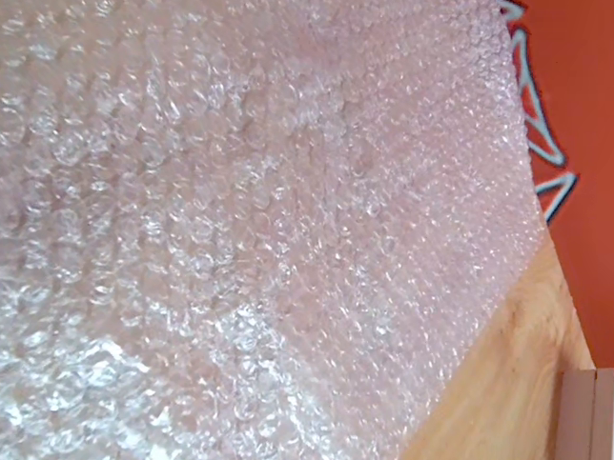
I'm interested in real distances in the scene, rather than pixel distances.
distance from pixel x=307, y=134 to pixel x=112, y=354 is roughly 12.5 cm
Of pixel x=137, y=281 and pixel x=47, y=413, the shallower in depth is pixel x=47, y=413.
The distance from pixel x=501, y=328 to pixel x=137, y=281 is 25.7 cm.
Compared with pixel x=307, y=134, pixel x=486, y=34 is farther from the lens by 16.5 cm.
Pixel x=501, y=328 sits 38.0 cm from the camera.
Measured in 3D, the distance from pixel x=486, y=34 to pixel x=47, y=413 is 36.5 cm.
